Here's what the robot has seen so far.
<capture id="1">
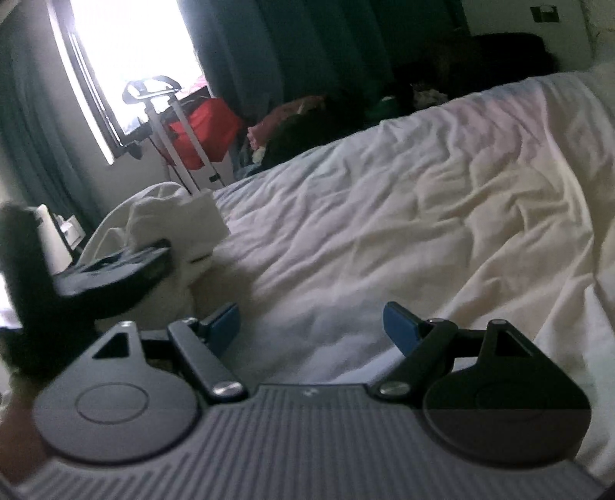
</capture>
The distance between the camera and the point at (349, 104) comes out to 105.4 cm.
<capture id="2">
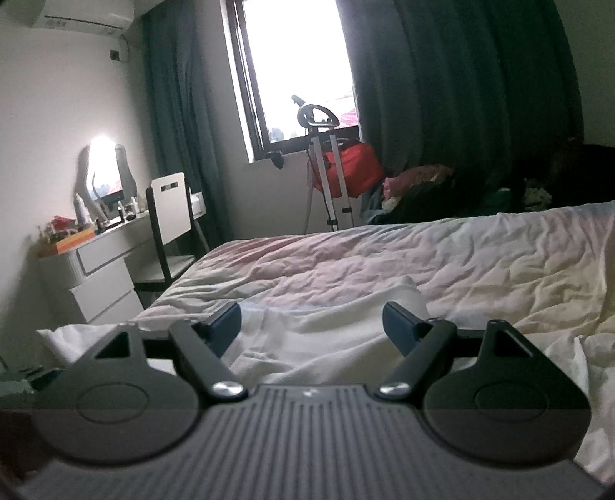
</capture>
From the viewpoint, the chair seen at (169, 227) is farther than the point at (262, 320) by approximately 100.1 cm.
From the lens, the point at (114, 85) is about 145.4 cm away.
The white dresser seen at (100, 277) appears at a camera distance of 104.0 cm.
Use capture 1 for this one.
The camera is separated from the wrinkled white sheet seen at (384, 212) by 31.7 cm.
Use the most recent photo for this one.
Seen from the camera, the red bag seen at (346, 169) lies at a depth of 141.4 cm.
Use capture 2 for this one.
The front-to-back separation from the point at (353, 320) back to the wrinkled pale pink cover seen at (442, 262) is 15.5 cm.
